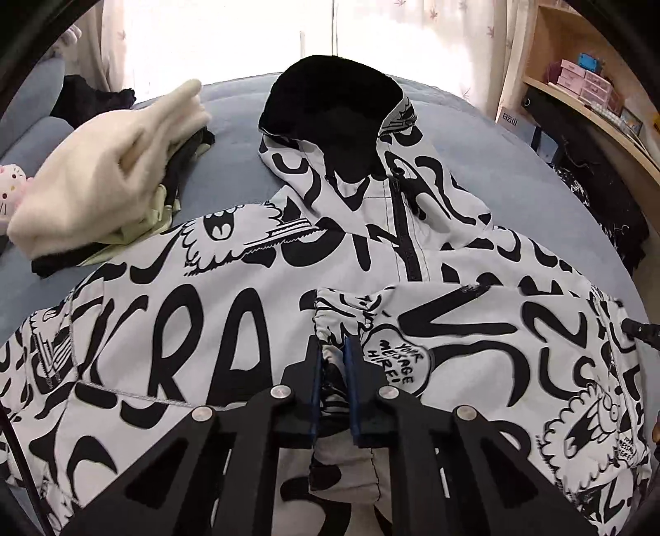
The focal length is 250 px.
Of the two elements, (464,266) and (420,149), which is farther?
(420,149)

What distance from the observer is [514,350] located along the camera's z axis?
0.15 m

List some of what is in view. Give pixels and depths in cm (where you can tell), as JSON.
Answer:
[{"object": "blue bed", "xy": [231, 107], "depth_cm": 44.7}, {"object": "wooden shelf", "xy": [592, 114]}, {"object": "pink plush toy", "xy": [12, 190]}, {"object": "white jacket", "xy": [206, 330], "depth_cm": 16.0}, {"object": "cream fluffy garment", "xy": [103, 182]}]

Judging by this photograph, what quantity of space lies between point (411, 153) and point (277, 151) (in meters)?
0.17

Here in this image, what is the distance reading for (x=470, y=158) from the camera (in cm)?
36.3

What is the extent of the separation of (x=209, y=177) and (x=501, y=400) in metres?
0.38

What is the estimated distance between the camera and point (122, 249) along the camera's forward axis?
0.640ft

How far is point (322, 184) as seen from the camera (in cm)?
24.1

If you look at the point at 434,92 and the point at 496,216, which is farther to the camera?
the point at 434,92

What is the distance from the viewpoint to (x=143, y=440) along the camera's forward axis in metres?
0.11

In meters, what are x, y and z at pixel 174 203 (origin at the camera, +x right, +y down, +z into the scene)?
(-0.184, -0.091, 0.252)

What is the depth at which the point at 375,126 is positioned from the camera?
0.879 ft

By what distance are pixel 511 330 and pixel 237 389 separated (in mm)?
211

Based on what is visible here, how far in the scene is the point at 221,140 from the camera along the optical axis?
0.35 metres

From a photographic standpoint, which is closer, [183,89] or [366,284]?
[366,284]

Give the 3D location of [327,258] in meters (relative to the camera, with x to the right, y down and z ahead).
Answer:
(-0.001, -0.017, 0.194)

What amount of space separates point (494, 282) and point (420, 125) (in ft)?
1.30

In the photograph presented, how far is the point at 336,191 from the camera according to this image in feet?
0.84
